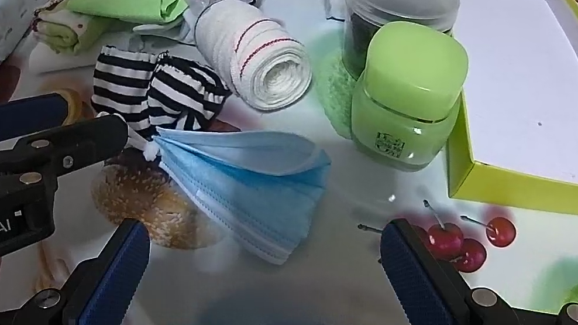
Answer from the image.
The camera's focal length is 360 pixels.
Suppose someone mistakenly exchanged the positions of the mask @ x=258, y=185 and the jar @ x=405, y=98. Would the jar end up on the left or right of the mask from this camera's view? left
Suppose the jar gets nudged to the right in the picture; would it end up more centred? no
